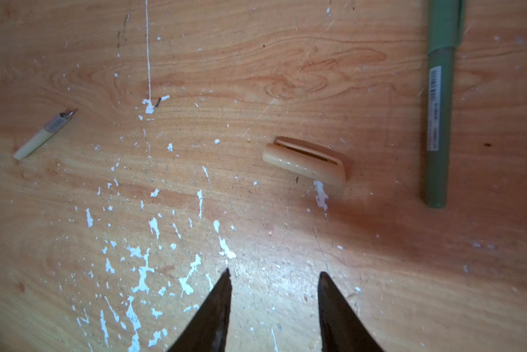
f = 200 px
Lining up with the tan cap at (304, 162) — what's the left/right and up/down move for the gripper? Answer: right by 1.9 centimeters, then up by 3.4 centimeters
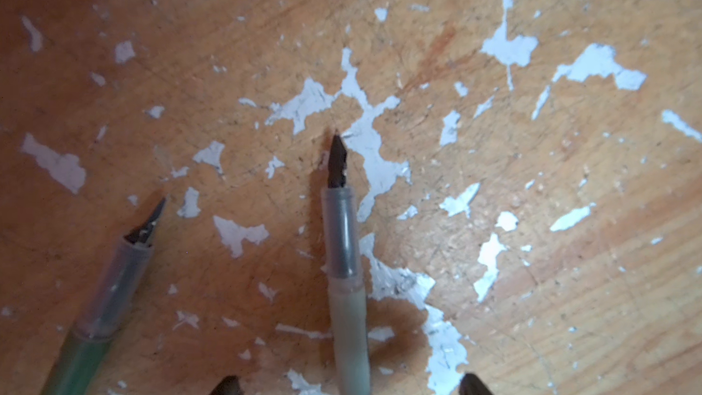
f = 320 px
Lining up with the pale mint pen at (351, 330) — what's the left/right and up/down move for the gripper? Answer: right by 0.2 centimeters, then up by 1.1 centimeters
